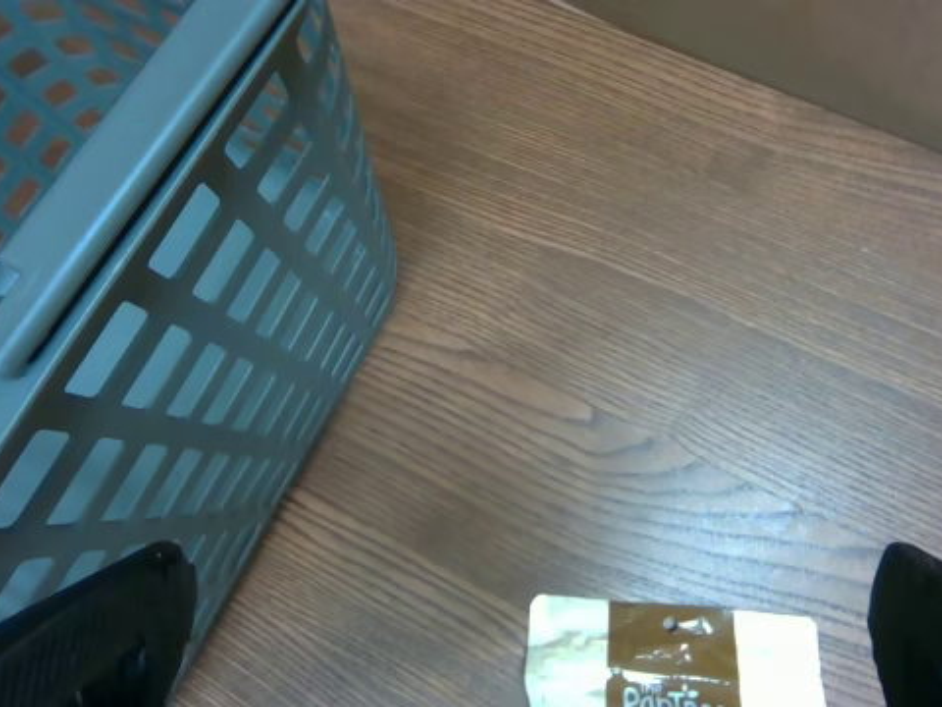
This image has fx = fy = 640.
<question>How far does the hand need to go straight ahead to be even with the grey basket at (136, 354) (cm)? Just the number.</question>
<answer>7.6</answer>
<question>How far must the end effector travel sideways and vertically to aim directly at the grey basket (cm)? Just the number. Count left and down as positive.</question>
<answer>(+10.0, +0.0)</answer>
